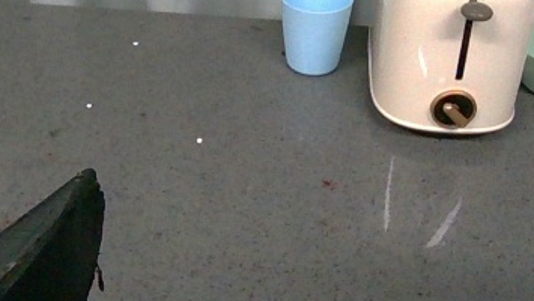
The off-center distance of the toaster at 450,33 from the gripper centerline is one hundred twenty-two millimetres right.
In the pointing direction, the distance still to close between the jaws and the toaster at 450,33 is three hundred sixty-nine millimetres.
